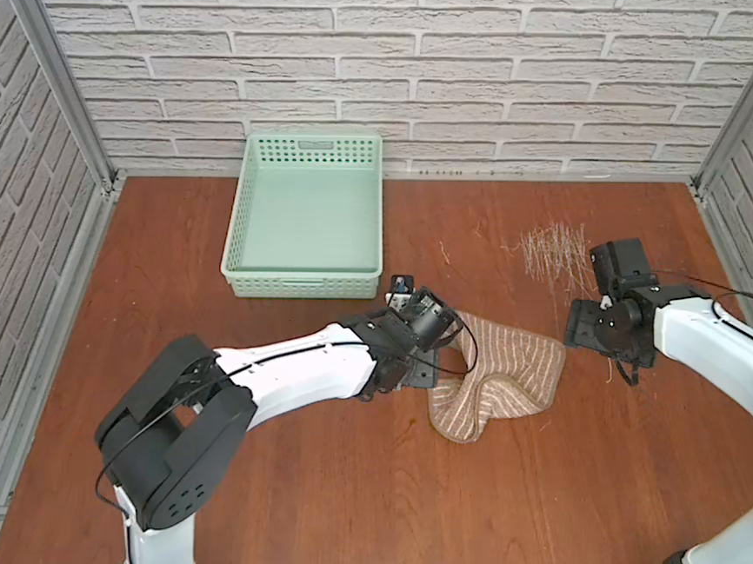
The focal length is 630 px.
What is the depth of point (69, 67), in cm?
107.8
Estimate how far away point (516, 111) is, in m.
1.157
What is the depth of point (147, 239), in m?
1.143
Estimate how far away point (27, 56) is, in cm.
100.3
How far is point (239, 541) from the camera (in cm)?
82.0
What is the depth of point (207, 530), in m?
0.830
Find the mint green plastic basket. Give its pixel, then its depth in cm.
(309, 216), 117.4 cm
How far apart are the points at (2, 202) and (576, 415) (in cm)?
90.7
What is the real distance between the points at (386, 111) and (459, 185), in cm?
20.4
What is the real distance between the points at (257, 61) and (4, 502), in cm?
76.1
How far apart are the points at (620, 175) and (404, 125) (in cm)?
45.1
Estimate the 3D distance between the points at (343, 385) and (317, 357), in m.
0.053
